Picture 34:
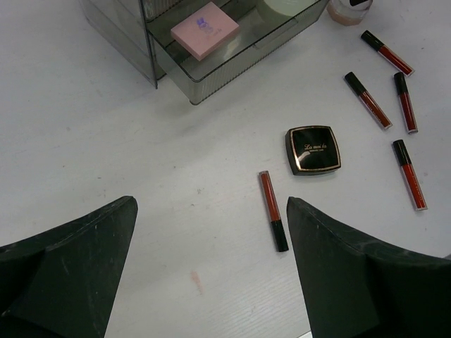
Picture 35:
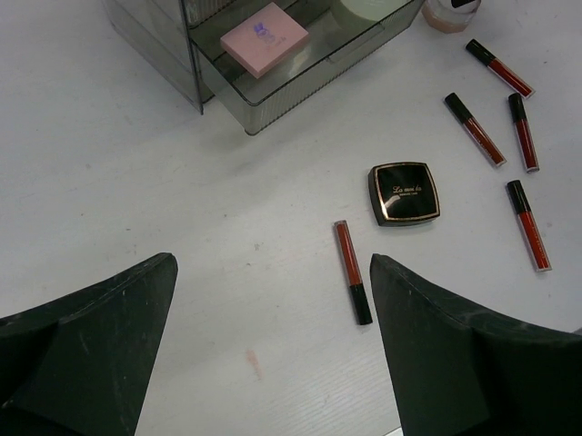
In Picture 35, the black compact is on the right.
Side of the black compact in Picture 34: right.
